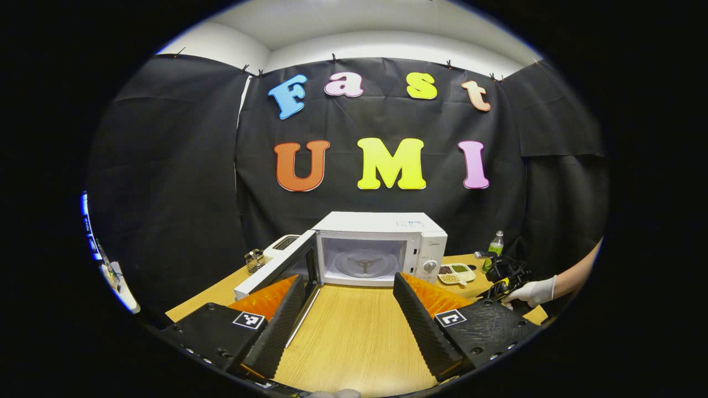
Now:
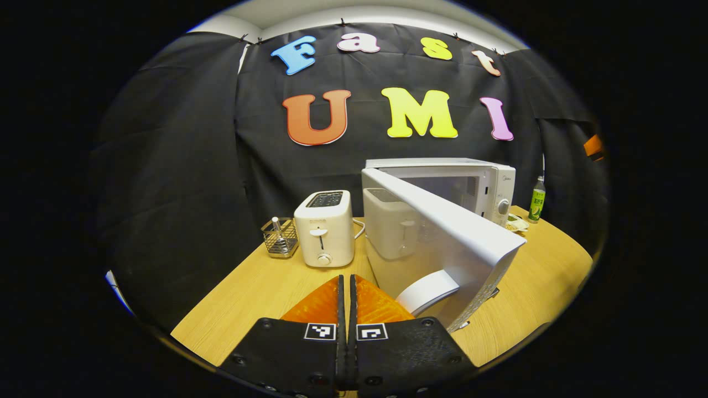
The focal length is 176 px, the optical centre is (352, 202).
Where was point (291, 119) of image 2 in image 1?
[279, 165]
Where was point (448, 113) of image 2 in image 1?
[420, 163]
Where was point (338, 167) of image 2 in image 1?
[315, 212]
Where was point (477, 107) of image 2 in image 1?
[453, 153]
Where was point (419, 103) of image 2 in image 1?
[391, 154]
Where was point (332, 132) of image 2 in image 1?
[311, 181]
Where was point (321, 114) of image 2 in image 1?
[303, 163]
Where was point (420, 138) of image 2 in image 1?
[388, 190]
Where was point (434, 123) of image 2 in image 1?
[403, 175]
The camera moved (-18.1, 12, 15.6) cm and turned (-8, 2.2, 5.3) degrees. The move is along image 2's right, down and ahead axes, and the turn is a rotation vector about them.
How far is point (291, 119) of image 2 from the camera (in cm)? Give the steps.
In image 1: (279, 165)
Lens distortion: too large to triangulate
Estimated depth ≈ 68.8 cm
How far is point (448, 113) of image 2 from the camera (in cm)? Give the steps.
In image 1: (420, 163)
Lens distortion: too large to triangulate
Estimated depth ≈ 68.0 cm
